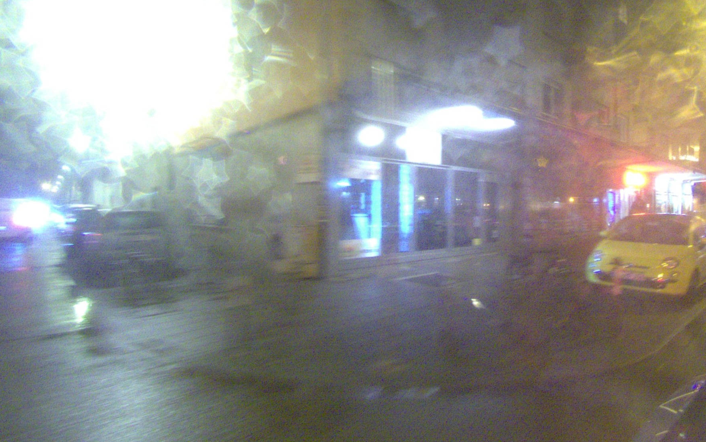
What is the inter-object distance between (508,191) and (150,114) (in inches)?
852

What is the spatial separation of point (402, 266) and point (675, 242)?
17.0 feet

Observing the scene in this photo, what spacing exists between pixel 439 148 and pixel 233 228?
6.33 meters

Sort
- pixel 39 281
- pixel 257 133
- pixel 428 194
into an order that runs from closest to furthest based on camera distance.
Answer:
1. pixel 39 281
2. pixel 257 133
3. pixel 428 194

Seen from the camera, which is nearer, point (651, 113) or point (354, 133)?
point (354, 133)

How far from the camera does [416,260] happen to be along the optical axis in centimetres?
1002

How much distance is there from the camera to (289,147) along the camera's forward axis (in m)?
9.22

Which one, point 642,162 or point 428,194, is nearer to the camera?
point 428,194

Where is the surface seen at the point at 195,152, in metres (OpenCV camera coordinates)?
(-5.58, -2.34, 14.04)

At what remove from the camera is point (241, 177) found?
1131 centimetres

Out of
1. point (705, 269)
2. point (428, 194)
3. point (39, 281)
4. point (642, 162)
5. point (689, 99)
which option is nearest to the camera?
point (705, 269)

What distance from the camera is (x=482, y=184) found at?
11880 mm

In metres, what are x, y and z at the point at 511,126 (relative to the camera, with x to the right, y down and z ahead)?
(4.24, -2.45, 10.55)

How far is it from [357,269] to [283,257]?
1.69m

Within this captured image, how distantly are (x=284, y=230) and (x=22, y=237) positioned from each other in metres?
12.4

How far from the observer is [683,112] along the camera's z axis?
2463 centimetres

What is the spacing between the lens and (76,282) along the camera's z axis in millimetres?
8228

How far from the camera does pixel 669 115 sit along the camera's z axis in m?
24.1

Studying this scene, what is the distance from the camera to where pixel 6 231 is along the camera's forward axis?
1456 centimetres

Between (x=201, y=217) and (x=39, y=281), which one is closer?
(x=39, y=281)

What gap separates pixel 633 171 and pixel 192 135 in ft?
70.3

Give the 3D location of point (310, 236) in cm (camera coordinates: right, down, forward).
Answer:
(-89, 31, 833)

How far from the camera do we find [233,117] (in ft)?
37.7
